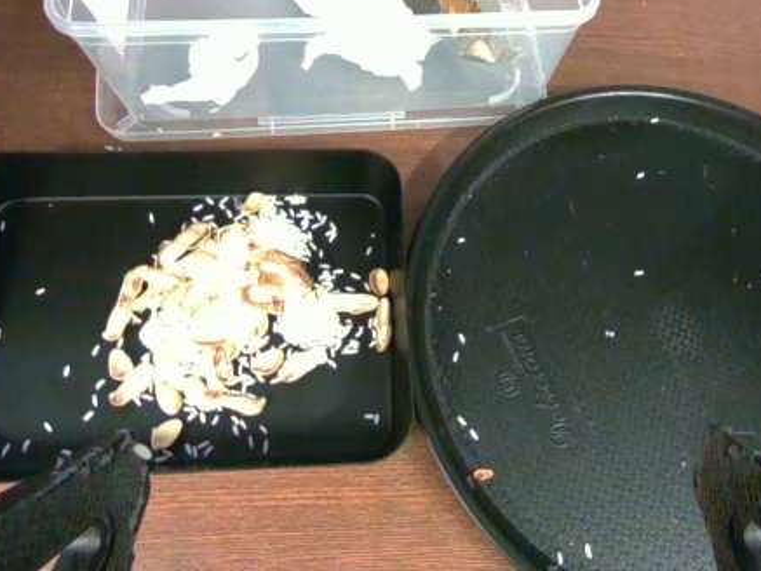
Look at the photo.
### Where does the shallow black tray @ (44, 221) sit laterally compared with the fingertips?
1) 242 millimeters right
2) 242 millimeters left
2

### After going 180 millimeters forward, am I still short of the shallow black tray @ (44, 221)?
1) Yes
2) No
1

